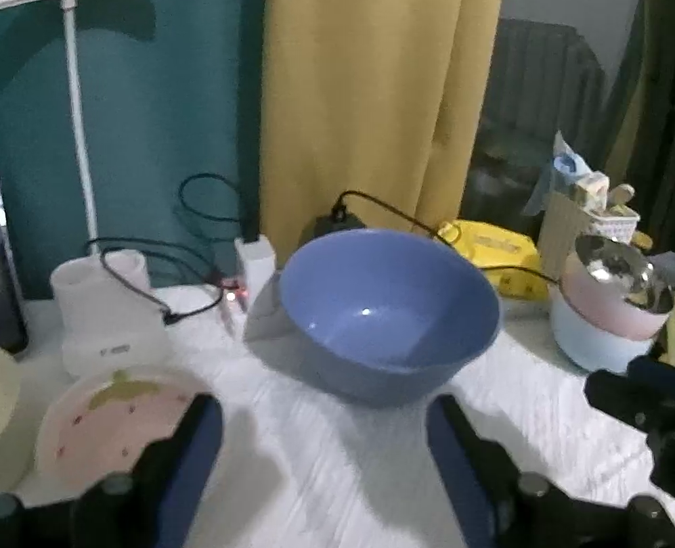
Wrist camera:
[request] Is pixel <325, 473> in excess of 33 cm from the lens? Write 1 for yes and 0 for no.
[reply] 0
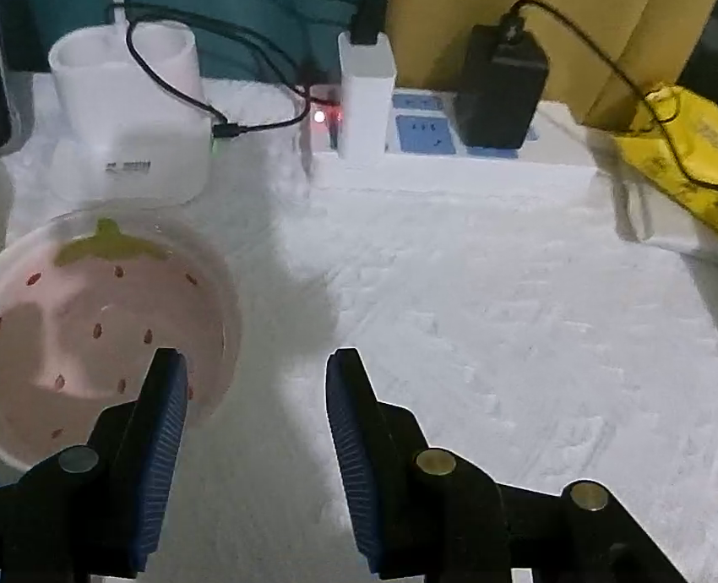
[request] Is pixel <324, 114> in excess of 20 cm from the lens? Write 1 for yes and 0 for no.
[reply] 1
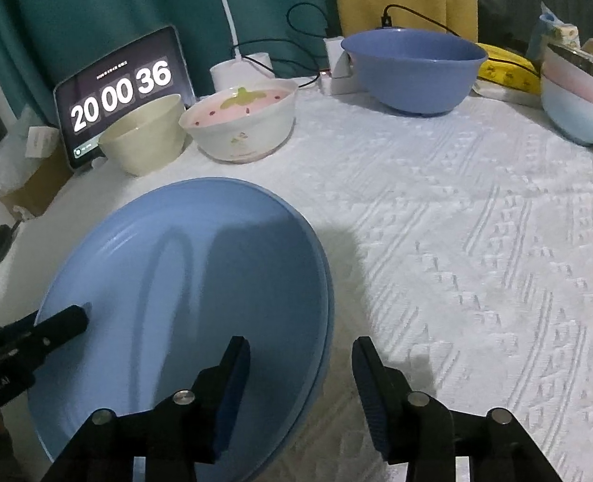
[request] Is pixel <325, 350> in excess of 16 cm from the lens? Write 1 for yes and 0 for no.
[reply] 0
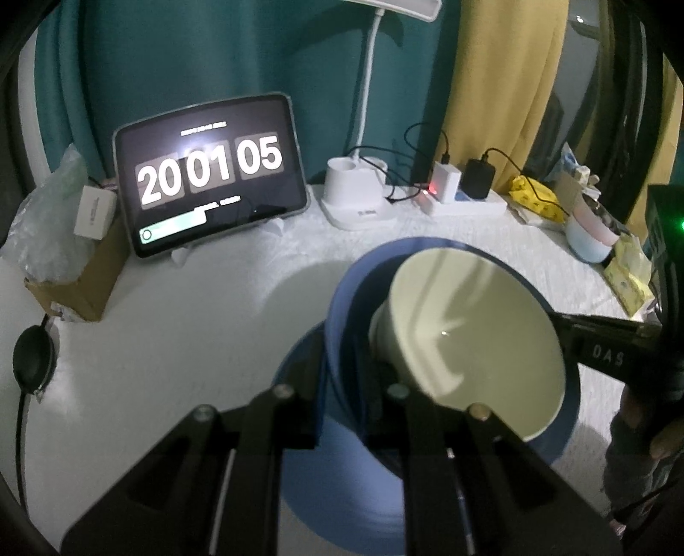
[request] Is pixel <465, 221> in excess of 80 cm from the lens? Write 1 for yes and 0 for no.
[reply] 0
